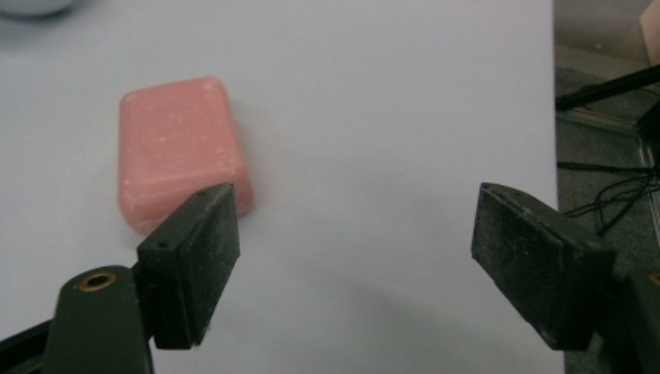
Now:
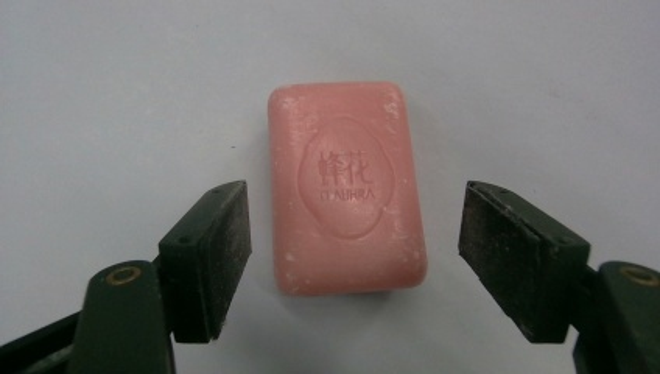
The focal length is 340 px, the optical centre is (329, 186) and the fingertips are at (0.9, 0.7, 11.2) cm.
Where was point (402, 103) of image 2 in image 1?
[219, 84]
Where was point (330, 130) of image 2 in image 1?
[162, 106]
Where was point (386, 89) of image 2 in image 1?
[206, 79]
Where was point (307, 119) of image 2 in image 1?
[145, 103]
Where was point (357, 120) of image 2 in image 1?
[183, 98]
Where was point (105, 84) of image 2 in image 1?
out of view
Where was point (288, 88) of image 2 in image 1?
[133, 92]
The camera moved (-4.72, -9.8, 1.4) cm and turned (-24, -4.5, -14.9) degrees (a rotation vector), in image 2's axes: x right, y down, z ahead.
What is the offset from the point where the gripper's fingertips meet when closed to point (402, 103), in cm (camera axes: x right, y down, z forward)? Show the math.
In image 1: (219, 84)
Lens distortion: small
With the camera's turn undone = (219, 84) rotated by (24, 4.5, 14.9) degrees = (281, -131)
Disparity in y = -131 − 103 = -234 px
Pixels from centre = -131 − 186 = -317 px
Depth = (focal length × move down − pixels from centre × move ahead) / disparity = (340 × (-9.8) − (-317) × 1.4) / (-234) = (-3332 − (-443.8)) / (-234) = -2888.2 / (-234) = 12.3 cm
Right of the camera = (x − centre x) × depth / focal length = (402 − 329) × 12.3 / 340 = 2.6 cm
Down from the camera = (y − centre y) × depth / focal length = (103 − 186) × 12.3 / 340 = -3.0 cm
Offset = (right, down, depth) − fingertips = (2.6, -3.0, 12.3) − (0.9, 0.7, 11.2) = (1.7, -3.7, 1.1) cm
Between the fingers? no
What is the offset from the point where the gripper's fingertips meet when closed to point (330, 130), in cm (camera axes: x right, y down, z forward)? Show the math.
In image 1: (162, 106)
Lens distortion: small
With the camera's turn undone = (162, 106) rotated by (24, 4.5, 14.9) degrees = (210, -115)
Disparity in y = -115 − 130 = -245 px
Pixels from centre = -115 − 186 = -301 px
Depth = (focal length × move down − pixels from centre × move ahead) / disparity = (340 × (-9.8) − (-301) × 1.4) / (-245) = (-3332 − (-421.4)) / (-245) = -2910.6 / (-245) = 11.9 cm
Right of the camera = (x − centre x) × depth / focal length = (330 − 329) × 11.9 / 340 = 0.0 cm
Down from the camera = (y − centre y) × depth / focal length = (130 − 186) × 11.9 / 340 = -2.0 cm
Offset = (right, down, depth) − fingertips = (0.0, -2.0, 11.9) − (0.9, 0.7, 11.2) = (-0.9, -2.7, 0.7) cm
Between the fingers? no
